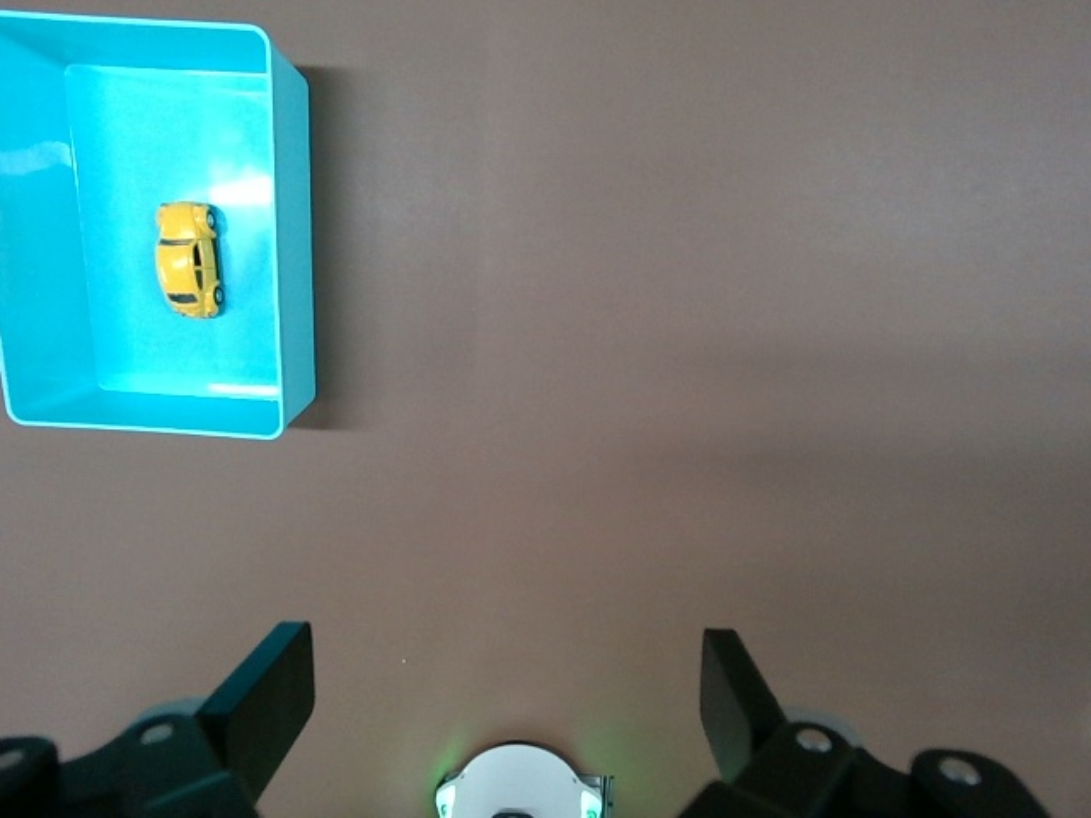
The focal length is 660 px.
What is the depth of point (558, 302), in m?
0.628
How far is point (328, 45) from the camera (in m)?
0.579
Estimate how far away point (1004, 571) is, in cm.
68.4
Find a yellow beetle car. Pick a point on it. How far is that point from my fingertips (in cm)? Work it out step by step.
Where the fingertips would meet: pixel (509, 666), depth: about 16.4 cm
Yellow beetle car: pixel (188, 264), depth: about 59.0 cm
Forward = object depth - fingertip depth = 59.0 - 16.4 = 42.6 cm
Right of the fingertips: about -31.6 cm
Down from the fingertips: about -19.8 cm
Straight-line distance = sqrt(forward^2 + right^2 + down^2) = sqrt(42.6^2 + (-31.6)^2 + (-19.8)^2) = 56.6 cm
